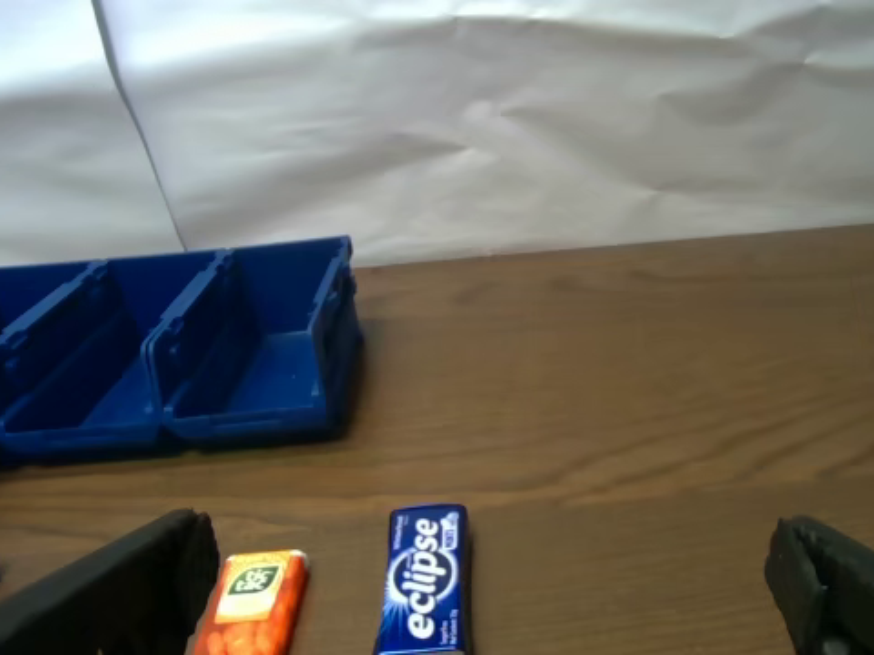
**Which horizontal direction in the image must a gripper holding the blue pack at 425,624 go to deliver it to the orange pack at 252,610, right or left?**
Left

**In the unaltered camera image, is the orange pack at 252,610 to the right or left of the gripper?**
Left

